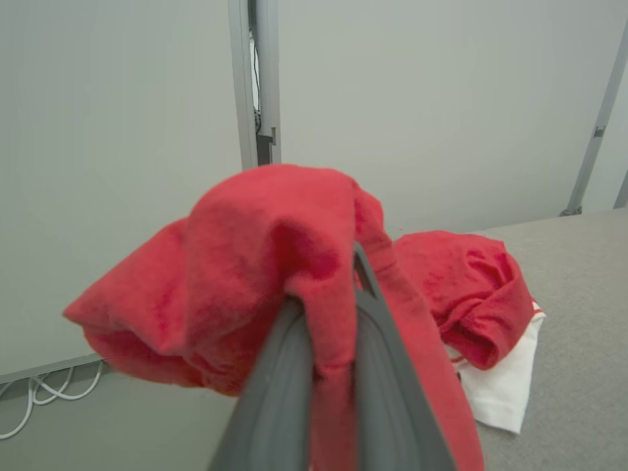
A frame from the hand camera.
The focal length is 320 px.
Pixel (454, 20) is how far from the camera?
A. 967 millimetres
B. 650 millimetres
B
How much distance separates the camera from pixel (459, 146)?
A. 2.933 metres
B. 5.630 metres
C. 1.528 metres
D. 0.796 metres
D
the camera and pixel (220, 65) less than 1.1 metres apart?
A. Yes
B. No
A
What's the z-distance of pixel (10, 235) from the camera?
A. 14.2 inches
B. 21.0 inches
B
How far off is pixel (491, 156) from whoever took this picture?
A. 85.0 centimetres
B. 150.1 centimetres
A
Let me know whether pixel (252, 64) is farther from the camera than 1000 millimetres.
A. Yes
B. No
B
